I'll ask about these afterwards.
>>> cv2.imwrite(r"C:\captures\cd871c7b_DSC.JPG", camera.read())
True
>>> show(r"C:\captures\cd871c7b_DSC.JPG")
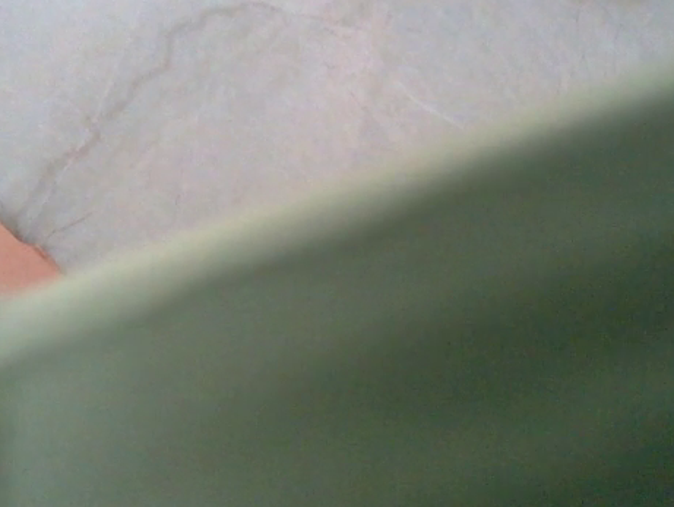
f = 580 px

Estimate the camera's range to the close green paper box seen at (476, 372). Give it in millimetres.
110

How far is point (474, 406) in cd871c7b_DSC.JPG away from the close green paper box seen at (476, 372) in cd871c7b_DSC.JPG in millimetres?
6

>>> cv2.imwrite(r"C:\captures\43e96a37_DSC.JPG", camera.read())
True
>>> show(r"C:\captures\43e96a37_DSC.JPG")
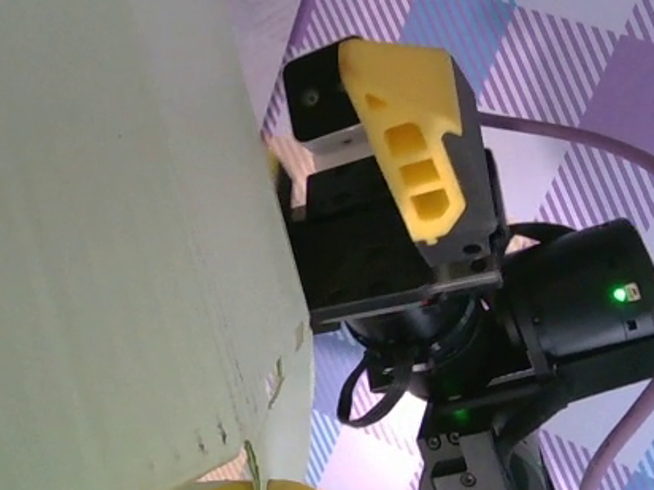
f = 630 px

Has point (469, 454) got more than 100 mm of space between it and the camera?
yep

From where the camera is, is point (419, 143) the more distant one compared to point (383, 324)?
nope

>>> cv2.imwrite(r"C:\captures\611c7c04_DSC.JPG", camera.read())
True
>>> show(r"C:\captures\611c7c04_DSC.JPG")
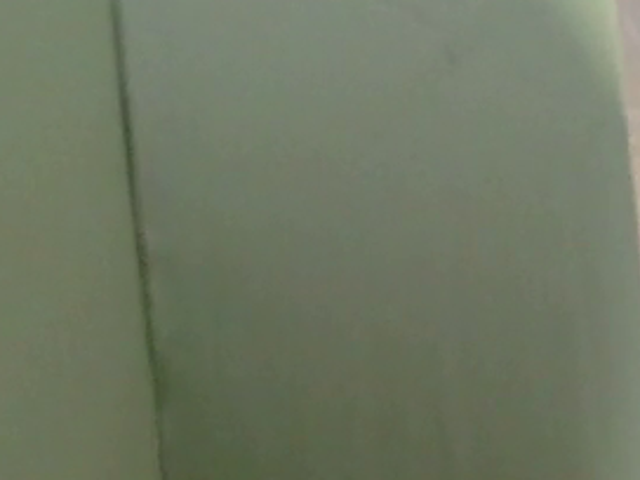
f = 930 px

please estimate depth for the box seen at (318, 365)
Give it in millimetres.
61

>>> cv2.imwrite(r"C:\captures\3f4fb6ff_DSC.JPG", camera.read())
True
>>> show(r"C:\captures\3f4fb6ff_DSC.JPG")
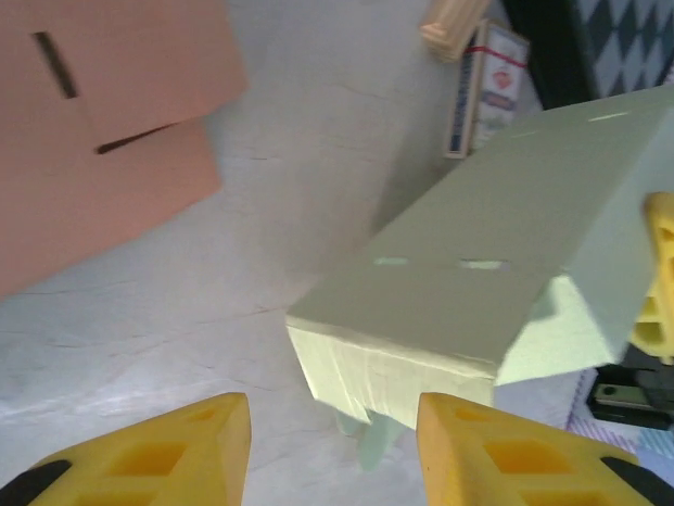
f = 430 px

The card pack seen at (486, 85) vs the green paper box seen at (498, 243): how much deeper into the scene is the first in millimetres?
127

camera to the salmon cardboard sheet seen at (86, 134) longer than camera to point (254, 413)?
nope

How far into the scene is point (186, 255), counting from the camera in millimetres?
194

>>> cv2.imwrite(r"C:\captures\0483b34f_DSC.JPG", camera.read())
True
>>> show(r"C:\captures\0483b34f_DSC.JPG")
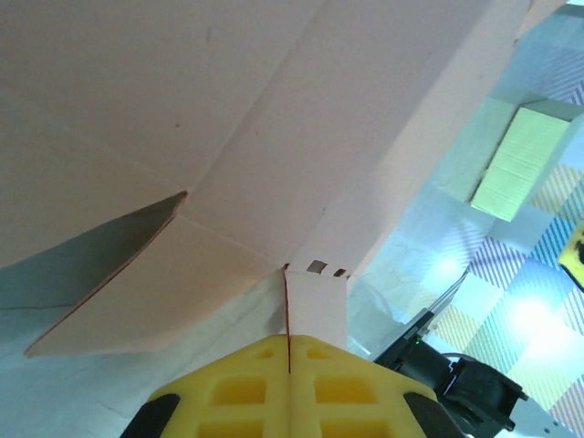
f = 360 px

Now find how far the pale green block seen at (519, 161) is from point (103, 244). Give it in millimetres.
360

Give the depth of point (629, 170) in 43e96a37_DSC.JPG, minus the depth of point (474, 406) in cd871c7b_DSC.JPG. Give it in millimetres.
457

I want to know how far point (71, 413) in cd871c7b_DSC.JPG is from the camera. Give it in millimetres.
102

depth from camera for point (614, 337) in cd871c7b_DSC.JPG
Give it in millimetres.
111

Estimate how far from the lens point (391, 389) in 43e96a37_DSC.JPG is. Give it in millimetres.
302

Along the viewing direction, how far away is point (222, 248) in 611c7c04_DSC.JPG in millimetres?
61

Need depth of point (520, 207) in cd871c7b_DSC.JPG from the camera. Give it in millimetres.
117

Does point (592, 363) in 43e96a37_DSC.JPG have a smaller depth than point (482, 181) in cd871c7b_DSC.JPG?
nope

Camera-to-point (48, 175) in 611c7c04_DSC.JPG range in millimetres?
57

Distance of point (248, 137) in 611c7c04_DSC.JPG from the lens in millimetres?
62

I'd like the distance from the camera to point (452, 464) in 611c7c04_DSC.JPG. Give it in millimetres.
62

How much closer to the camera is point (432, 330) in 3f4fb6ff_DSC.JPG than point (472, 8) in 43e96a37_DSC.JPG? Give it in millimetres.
448

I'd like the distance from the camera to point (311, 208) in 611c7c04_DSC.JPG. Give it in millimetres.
63

